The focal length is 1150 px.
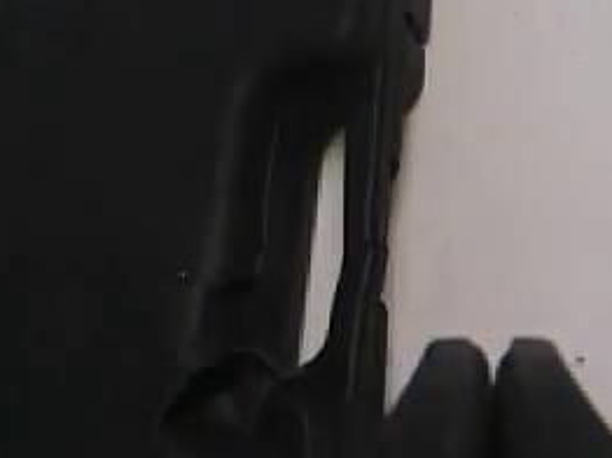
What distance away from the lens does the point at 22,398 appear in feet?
1.290

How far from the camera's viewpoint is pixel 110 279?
0.389 meters

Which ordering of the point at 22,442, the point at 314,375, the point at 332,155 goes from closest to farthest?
1. the point at 314,375
2. the point at 22,442
3. the point at 332,155

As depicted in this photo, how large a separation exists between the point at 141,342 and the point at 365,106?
4.10 inches

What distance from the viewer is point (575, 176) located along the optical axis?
1.255ft

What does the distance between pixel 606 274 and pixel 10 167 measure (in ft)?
0.694

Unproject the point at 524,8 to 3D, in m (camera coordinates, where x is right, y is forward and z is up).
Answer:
(0.079, 0.411, 0.081)

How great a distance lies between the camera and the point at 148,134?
0.401m

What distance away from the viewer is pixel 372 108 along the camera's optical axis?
38.5 centimetres

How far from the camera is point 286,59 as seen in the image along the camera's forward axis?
386mm

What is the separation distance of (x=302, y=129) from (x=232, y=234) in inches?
1.80

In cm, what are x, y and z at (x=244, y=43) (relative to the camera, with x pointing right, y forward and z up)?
(-2.1, 39.4, 6.3)

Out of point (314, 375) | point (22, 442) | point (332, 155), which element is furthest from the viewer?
point (332, 155)

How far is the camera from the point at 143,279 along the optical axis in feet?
1.255

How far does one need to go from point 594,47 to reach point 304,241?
122mm

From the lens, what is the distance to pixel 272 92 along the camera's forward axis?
0.390m

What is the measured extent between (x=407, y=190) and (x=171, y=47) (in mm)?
96

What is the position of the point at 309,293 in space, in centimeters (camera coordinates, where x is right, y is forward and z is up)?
(0.1, 41.6, -2.3)

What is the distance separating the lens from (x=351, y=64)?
0.382m

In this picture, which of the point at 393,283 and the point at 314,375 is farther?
the point at 393,283

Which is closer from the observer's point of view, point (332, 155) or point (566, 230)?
point (566, 230)

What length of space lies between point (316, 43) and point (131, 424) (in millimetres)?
133
